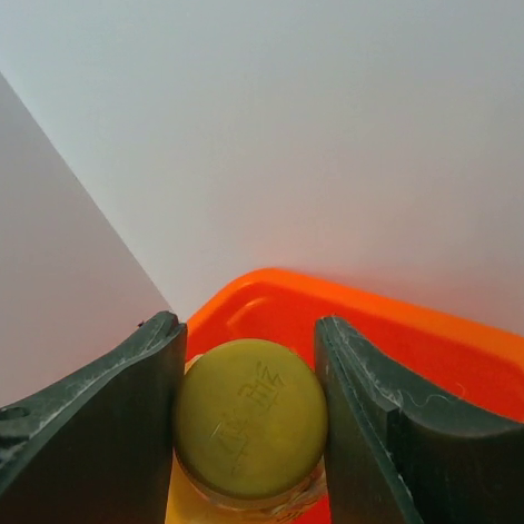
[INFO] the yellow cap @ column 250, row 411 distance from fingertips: 43 millimetres
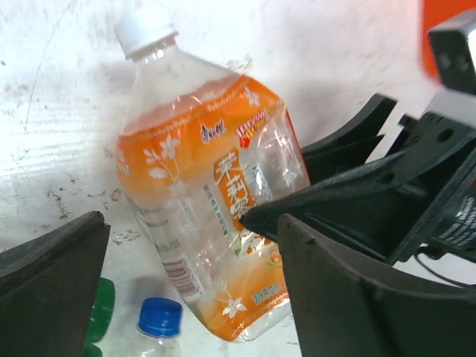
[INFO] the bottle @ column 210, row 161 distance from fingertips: 41 millimetres
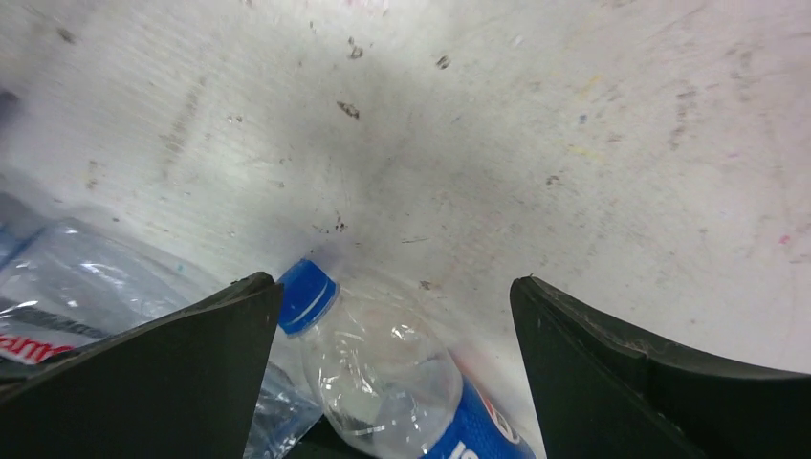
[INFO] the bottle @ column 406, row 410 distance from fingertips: 72 millimetres
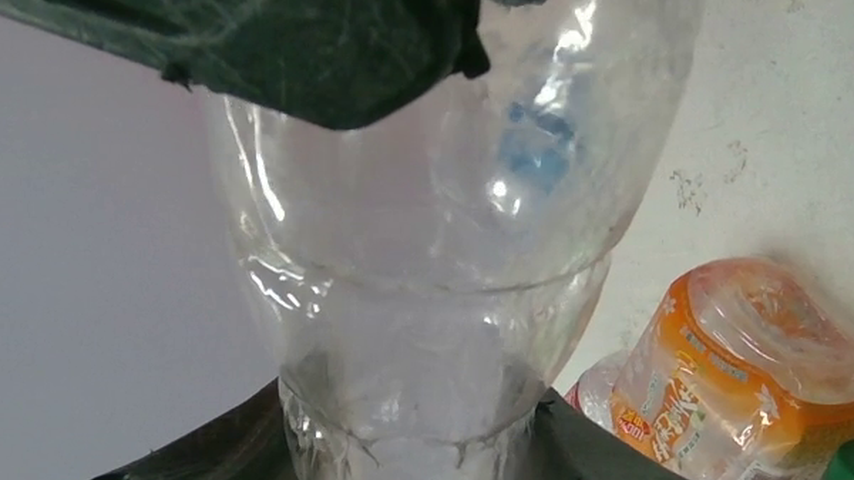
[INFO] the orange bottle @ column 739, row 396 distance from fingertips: 204 millimetres
